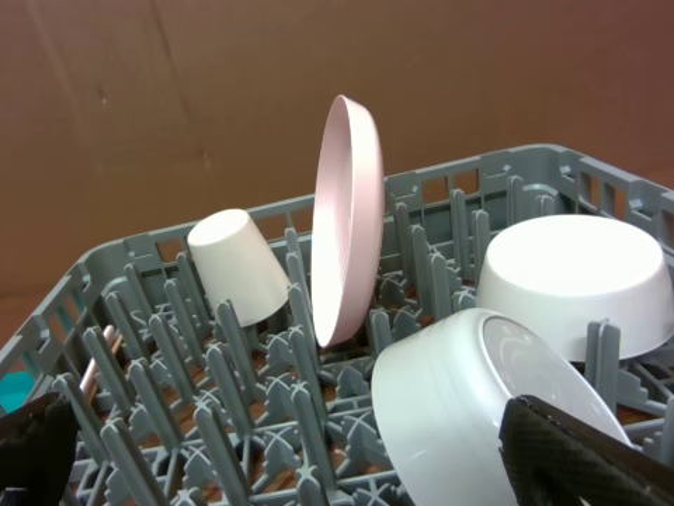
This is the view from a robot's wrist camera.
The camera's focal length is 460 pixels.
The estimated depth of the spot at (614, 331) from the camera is 246 mm.
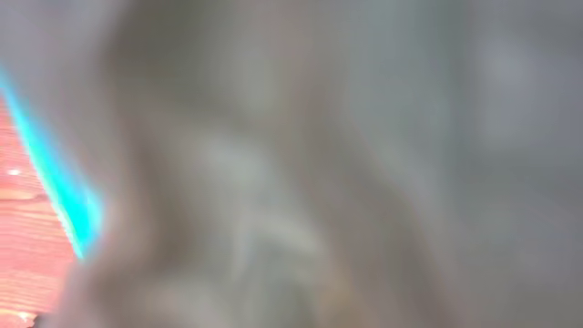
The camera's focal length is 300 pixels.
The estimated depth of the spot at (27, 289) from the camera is 334 mm.
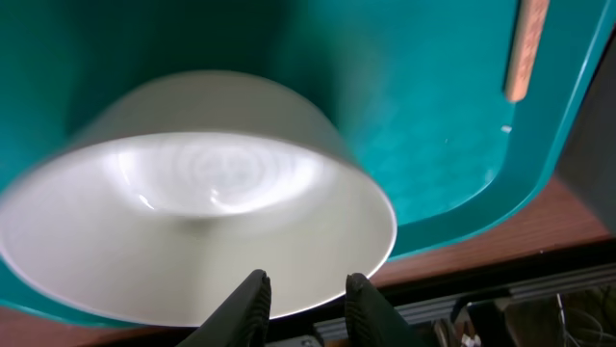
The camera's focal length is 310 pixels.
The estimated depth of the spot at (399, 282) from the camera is 268 mm.
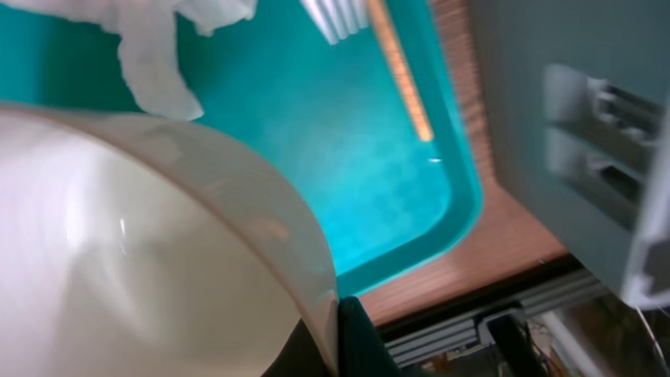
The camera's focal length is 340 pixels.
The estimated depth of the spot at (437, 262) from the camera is 279 mm.
